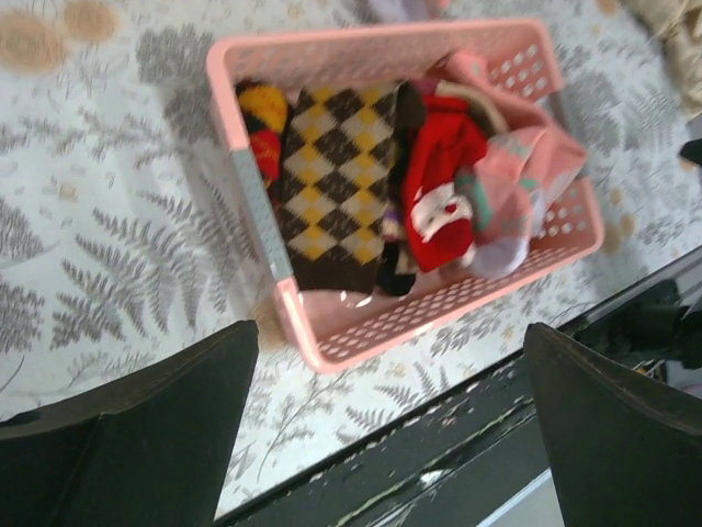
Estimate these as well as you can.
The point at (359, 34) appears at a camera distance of 31.9 centimeters.
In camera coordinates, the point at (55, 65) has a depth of 32.2 centimeters.
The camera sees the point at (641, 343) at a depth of 49.4 centimeters.
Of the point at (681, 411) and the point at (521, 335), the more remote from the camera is the point at (521, 335).
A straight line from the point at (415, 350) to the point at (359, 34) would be 25.4 centimeters long.
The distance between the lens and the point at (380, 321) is 36.0 centimeters.
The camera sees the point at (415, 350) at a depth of 41.1 centimeters.
